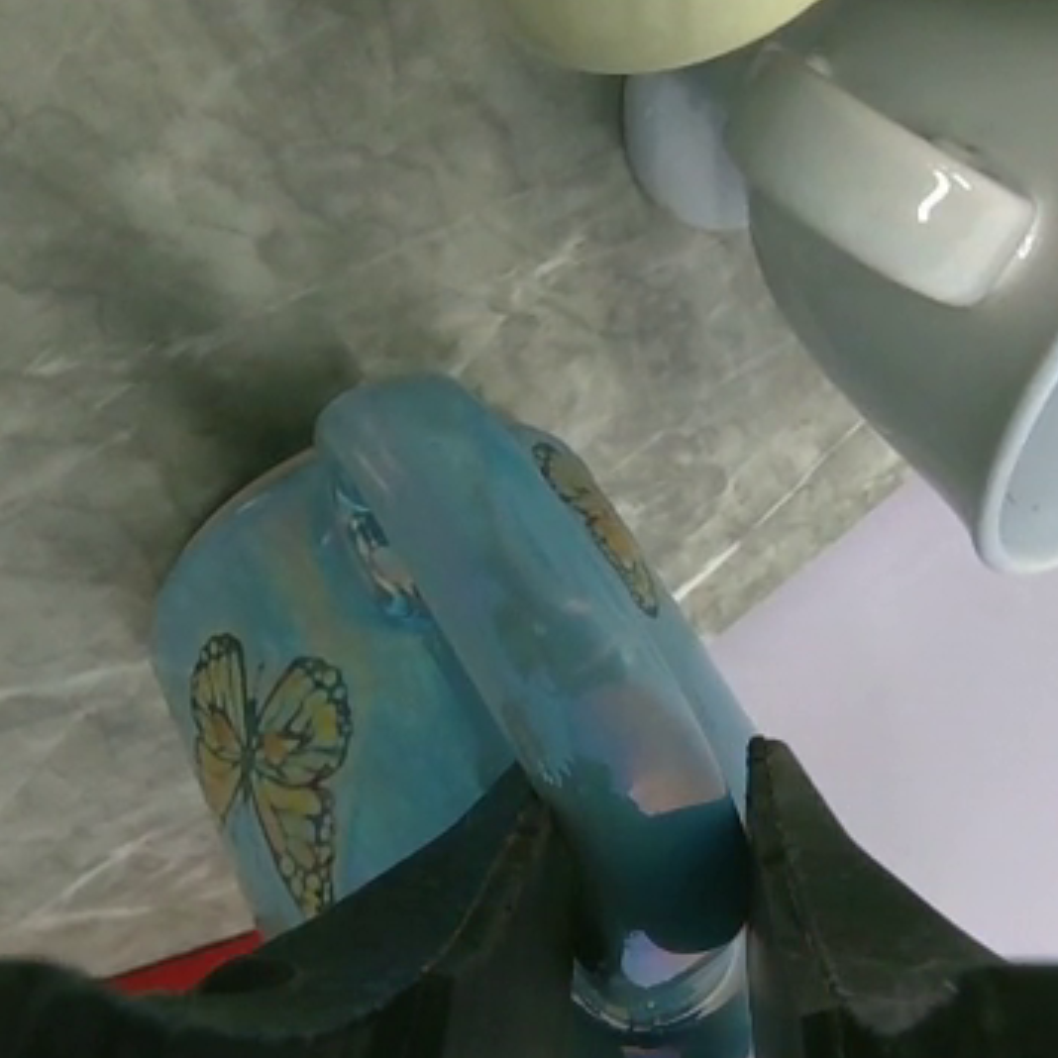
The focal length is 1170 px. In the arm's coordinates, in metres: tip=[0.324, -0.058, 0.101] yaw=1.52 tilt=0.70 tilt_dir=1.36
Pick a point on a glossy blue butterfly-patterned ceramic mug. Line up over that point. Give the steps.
Glossy blue butterfly-patterned ceramic mug: pixel (328, 658)
Spot straight below the gripper: (312, 368)
Error right in the picture ≈ -0.025 m
Error up in the picture ≈ -0.004 m
Picture right, in the arm's axes = (cos(yaw), sin(yaw)) = (cos(1.52), sin(1.52)) = (0.051, 0.999)
Picture up, in the arm's axes = (-sin(yaw), cos(yaw)) = (-0.999, 0.051)
Move = error right × picture right + error up × picture up = -0.025 × (0.051, 0.999) + (-0.004) × (-0.999, 0.051) = (0.003, -0.025) m
Goal = tip + move = (0.324, -0.058) + (0.003, -0.025) = (0.327, -0.083) m
Length of the move = √(0.003² + (-0.025)²) = 0.025 m
Already lined up (within 0.02 m)? 0.025 ≥ 0.02, so no
